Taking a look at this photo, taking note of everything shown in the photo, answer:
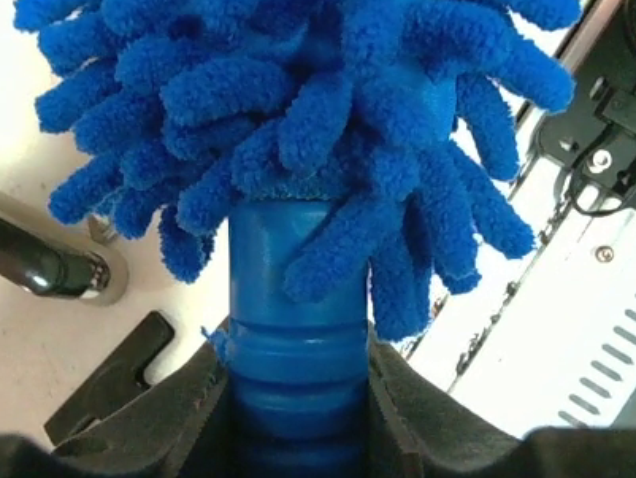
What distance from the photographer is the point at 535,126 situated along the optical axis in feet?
1.162

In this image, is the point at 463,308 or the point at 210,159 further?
the point at 463,308

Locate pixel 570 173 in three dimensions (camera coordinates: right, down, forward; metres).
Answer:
(0.141, -0.036, 0.351)

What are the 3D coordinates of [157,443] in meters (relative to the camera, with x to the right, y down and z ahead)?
(-0.019, 0.025, 0.075)

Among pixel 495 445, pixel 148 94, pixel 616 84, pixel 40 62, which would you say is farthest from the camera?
pixel 40 62

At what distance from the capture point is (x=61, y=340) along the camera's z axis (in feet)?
1.237

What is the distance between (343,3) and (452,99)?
2.6 centimetres

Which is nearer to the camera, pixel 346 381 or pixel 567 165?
pixel 346 381

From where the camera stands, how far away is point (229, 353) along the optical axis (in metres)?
0.111

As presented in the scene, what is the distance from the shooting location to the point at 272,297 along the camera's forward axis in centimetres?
10.5

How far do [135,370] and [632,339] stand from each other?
281mm

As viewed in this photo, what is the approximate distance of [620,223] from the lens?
1.131ft

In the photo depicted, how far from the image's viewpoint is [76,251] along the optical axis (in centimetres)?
34.0

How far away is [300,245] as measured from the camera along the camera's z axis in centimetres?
10.4

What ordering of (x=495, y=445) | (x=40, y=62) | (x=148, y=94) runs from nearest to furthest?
(x=495, y=445) → (x=148, y=94) → (x=40, y=62)

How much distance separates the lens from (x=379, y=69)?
0.300ft

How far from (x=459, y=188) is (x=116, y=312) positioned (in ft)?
1.026

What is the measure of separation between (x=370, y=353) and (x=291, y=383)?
0.020m

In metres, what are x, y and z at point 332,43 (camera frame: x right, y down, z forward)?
(0.002, -0.029, 0.094)

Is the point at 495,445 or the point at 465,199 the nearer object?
the point at 495,445

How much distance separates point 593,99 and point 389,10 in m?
0.296

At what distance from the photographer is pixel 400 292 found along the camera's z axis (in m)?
0.108
